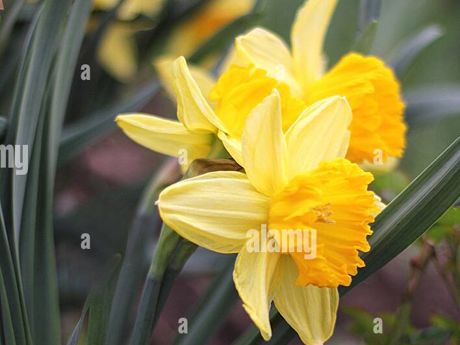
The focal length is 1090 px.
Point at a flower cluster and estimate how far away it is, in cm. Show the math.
Pixel: (280, 165)
Opposite edges: (269, 335), (305, 2)
Size in pixels = √((305 − 269)² + (335 − 2)²) = 335 px
Real size ≈ 12.6 cm
Distance from the camera = focal length × real size ÷ size in pixels = 1090 × 12.6 ÷ 335 = 41.0 cm
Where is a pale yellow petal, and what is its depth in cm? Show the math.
Pixel: (214, 210)
Opposite edges: (158, 205), (266, 214)
Size in pixels = √((266 − 158)² + (214 − 205)²) = 108 px
Real size ≈ 4.0 cm
Distance from the camera = focal length × real size ÷ size in pixels = 1090 × 4.0 ÷ 108 = 40.4 cm
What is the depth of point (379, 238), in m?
0.413
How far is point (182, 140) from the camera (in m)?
0.438
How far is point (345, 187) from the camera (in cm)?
39.9
